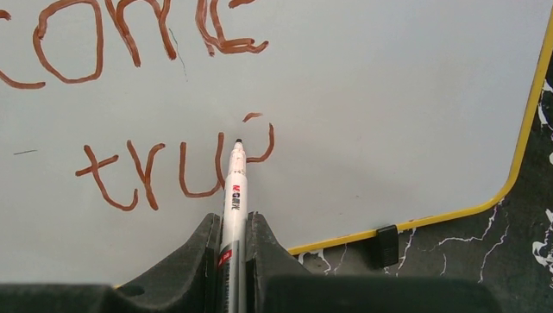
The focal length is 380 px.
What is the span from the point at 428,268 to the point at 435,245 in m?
0.02

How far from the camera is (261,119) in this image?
0.646 feet

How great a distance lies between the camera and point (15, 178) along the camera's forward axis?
0.597ft

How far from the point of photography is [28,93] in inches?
6.53

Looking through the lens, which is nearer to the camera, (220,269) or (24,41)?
(220,269)

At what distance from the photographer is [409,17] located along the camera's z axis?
18.8cm

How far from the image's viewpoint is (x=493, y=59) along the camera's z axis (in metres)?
0.21

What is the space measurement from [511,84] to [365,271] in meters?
0.15

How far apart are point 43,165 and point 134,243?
0.221 feet

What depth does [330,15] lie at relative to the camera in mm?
180

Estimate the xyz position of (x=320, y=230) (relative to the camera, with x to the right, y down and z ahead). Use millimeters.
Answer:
(28, 48, 241)

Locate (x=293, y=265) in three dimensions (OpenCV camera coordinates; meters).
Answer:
(0.004, 0.027, 0.091)

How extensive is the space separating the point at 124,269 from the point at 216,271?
166 mm

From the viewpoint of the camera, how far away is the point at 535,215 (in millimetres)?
287

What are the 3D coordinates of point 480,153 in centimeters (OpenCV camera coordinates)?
(12.4, -0.2, 23.4)

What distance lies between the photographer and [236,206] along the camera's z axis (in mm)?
148

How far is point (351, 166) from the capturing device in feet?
0.73

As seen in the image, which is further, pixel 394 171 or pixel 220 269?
pixel 394 171

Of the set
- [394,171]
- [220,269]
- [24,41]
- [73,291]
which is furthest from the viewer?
[394,171]

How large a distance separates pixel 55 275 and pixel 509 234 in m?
0.31

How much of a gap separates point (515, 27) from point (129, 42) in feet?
0.63

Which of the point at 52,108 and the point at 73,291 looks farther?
the point at 52,108

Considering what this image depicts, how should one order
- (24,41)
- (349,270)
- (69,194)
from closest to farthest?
(24,41) < (69,194) < (349,270)
